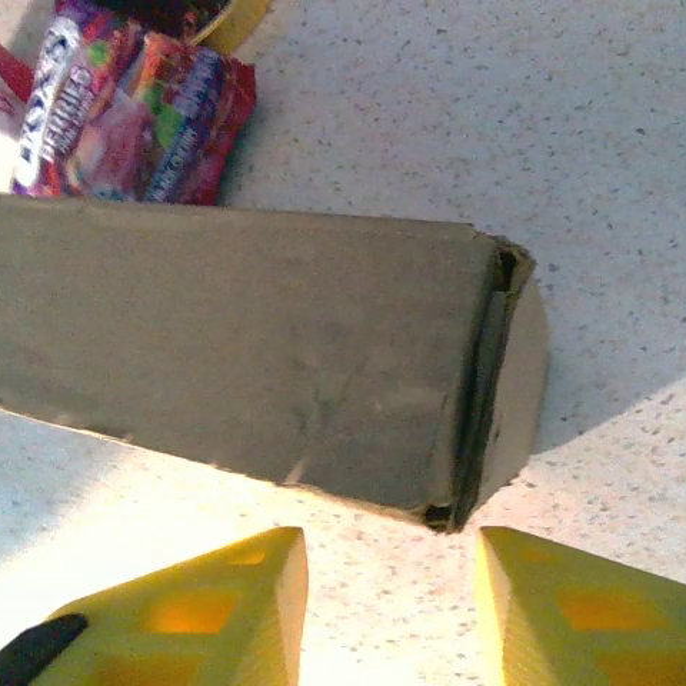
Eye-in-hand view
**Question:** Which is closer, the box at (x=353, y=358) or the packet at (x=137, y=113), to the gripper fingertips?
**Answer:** box

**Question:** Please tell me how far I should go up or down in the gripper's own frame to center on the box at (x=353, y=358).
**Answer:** up: 28 mm

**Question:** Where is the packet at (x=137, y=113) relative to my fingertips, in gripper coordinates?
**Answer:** left: 126 mm; up: 55 mm; forward: 235 mm

